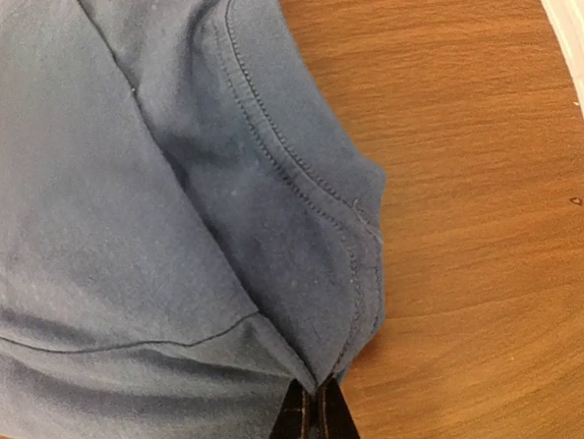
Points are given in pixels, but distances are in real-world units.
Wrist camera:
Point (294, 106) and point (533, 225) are 111 mm apart.
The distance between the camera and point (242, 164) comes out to 115 mm.
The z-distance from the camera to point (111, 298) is 114 mm.
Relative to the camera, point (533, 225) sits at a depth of 123 mm.
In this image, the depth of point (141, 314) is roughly 113 mm.
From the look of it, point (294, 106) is 115 mm from the camera.
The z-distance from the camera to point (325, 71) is 123 mm.
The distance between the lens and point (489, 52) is 122 mm.
